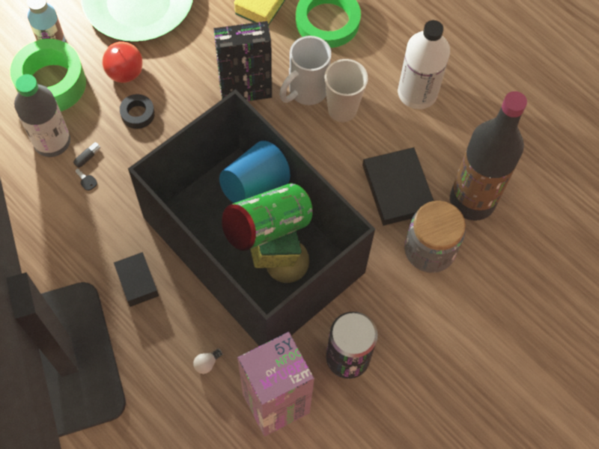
60 centimeters — is the bulb seen at (207, 361) closer than that to the camera?
Options: Yes | No
No
Checking: how far is the bottle seen at (424, 66) from my camera right now?
Options: 100 centimeters | 148 centimeters | 218 centimeters
148 centimeters
What's the camera's distance to point (296, 325)?
Options: 86 centimeters | 33 centimeters | 140 centimeters | 53 centimeters
140 centimeters
From the camera's point of view, which is nearer: point (546, 72) or point (92, 376)?
Options: point (92, 376) | point (546, 72)
point (92, 376)
Please report the distance between the lens and point (248, 197).
Options: 89 centimeters | 320 centimeters | 209 centimeters | 137 centimeters
137 centimeters
